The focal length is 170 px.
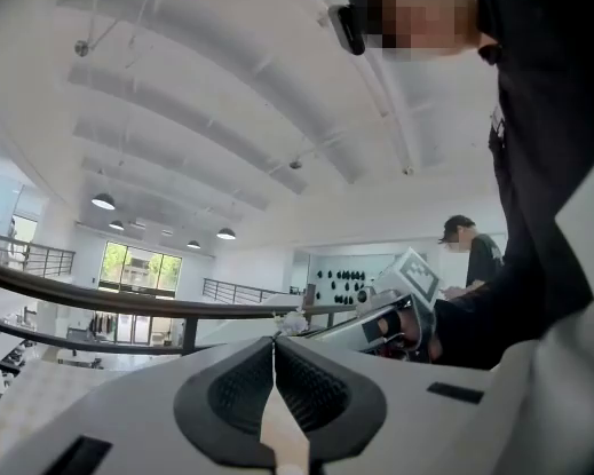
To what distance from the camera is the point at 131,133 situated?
2.426m

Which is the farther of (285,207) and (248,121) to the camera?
(285,207)

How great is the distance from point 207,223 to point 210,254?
53.60 inches

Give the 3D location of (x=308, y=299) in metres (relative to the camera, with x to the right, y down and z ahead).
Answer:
(0.285, 1.420, 3.861)

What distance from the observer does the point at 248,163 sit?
3.475m

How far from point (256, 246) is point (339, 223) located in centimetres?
266.7

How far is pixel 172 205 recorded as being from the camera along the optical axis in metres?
4.958

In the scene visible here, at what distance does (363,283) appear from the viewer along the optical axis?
4942 mm

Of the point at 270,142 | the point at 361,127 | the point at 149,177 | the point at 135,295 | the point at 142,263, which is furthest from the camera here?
the point at 142,263

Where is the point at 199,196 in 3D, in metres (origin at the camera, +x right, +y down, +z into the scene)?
(-2.924, -1.319, 4.768)

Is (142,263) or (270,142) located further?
(142,263)

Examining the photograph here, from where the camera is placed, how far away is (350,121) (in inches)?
98.71

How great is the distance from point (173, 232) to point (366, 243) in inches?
253.29

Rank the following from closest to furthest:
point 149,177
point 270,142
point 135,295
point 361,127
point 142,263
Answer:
point 135,295 → point 361,127 → point 270,142 → point 149,177 → point 142,263

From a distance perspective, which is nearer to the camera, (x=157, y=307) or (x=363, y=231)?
(x=157, y=307)

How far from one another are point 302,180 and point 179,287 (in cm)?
604.6

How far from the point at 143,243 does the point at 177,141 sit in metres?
4.331

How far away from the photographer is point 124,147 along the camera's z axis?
2.565 meters

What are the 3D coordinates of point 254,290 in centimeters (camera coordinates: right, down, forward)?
(-123.3, 155.3, 484.9)

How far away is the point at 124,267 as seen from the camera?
4.622 metres

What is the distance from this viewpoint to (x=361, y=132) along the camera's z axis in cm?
265.5

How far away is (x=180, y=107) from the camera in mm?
2251

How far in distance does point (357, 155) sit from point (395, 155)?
2.272 ft
